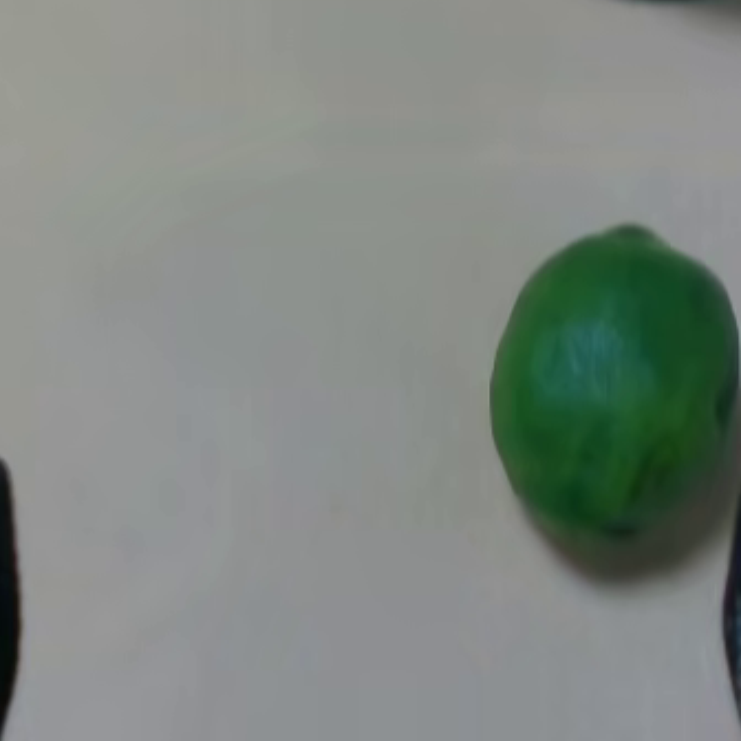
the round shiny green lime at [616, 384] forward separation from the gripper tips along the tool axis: 7 in
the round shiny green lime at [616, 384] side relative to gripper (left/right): right
